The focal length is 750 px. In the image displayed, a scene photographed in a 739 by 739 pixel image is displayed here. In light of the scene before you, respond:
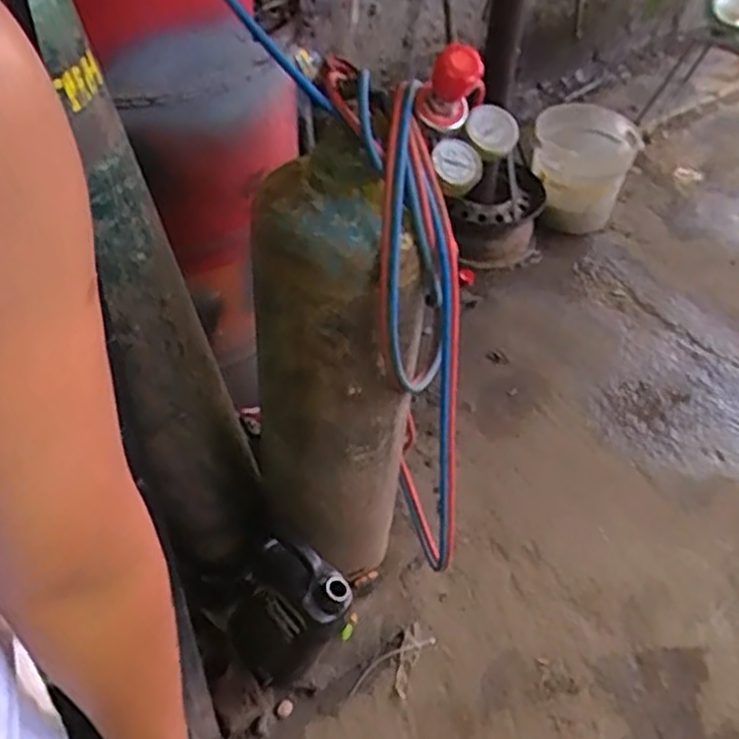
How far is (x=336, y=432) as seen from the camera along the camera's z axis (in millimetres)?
1165

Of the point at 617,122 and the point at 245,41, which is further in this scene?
the point at 617,122

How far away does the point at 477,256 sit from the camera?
228.2cm

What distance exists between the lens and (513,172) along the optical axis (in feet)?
7.15

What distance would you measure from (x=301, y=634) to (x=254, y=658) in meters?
0.14

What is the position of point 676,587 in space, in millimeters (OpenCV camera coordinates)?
(643, 457, 1574)

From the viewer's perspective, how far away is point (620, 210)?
2637 mm

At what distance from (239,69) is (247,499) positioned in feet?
2.28

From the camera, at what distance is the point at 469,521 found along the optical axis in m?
1.65

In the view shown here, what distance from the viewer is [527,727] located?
135.6 cm

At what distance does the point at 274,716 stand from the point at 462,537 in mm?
526

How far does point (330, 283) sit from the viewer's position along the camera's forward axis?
0.96m

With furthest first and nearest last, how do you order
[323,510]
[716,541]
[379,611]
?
[716,541] > [379,611] > [323,510]

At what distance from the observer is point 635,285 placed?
2.22 m

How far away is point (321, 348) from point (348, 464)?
246 mm

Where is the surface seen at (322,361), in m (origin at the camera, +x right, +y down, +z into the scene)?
(-0.067, -0.012, 1.082)

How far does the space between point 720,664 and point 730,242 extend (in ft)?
4.70

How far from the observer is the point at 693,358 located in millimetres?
2064

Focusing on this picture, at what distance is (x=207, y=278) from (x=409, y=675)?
837mm

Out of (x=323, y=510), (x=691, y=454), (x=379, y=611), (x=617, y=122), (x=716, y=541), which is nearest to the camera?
(x=323, y=510)

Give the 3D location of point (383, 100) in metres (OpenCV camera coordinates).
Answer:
(0.018, -0.341, 0.953)

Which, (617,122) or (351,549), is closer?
(351,549)

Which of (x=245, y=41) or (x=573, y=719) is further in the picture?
(x=573, y=719)
